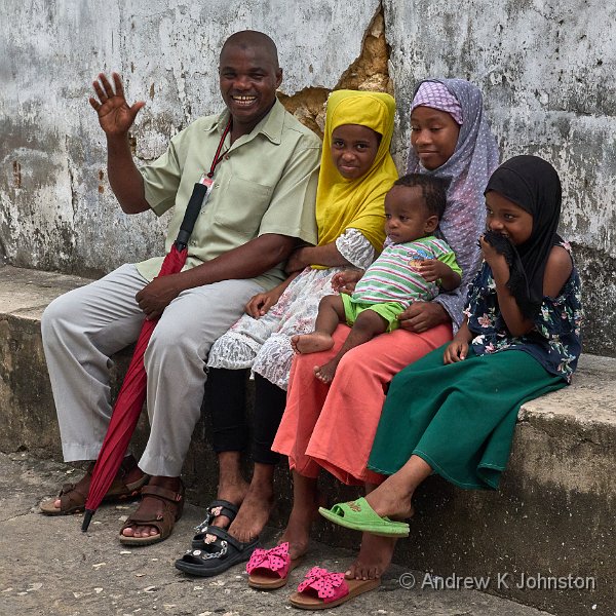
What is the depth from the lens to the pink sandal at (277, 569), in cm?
337.9
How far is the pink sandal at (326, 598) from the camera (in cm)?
322.7
